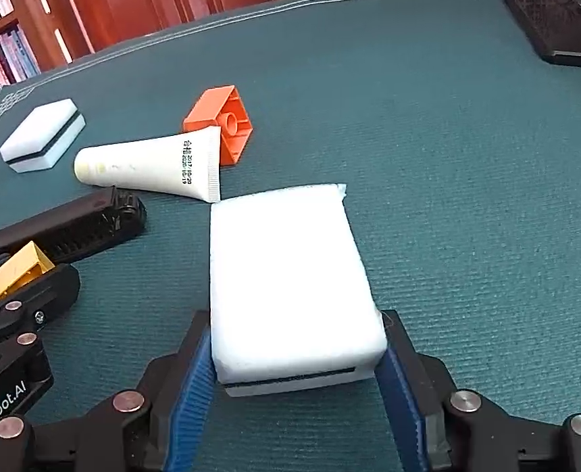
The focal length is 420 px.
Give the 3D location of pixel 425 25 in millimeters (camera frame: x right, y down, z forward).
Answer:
(112, -173, 299)

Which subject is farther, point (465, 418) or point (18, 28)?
point (18, 28)

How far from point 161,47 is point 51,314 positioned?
345mm

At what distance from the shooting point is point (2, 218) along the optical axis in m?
0.247

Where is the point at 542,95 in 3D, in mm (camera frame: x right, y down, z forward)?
(150, -81, 203)

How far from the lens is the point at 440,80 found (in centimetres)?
23.4

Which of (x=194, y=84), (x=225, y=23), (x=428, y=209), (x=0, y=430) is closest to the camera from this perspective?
(x=0, y=430)

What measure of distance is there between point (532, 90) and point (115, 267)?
252 millimetres

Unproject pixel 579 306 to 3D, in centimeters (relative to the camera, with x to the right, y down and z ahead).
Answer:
(10.3, 2.7, 12.0)

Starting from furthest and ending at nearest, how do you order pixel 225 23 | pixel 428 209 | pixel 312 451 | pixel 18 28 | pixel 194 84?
pixel 18 28
pixel 225 23
pixel 194 84
pixel 428 209
pixel 312 451

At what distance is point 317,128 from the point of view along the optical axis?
0.226 m

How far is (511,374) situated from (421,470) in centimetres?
6.8

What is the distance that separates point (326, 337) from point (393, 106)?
0.165 metres

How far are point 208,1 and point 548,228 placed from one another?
1103 millimetres

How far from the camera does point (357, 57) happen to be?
278mm

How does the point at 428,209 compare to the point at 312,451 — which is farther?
the point at 428,209

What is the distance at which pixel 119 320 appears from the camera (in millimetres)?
167

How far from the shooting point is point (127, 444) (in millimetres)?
65

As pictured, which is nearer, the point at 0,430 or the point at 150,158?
the point at 0,430

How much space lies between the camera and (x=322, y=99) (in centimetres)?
24.7

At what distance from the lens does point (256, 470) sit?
0.377 feet

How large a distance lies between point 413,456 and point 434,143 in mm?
162

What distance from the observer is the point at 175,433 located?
0.071 m
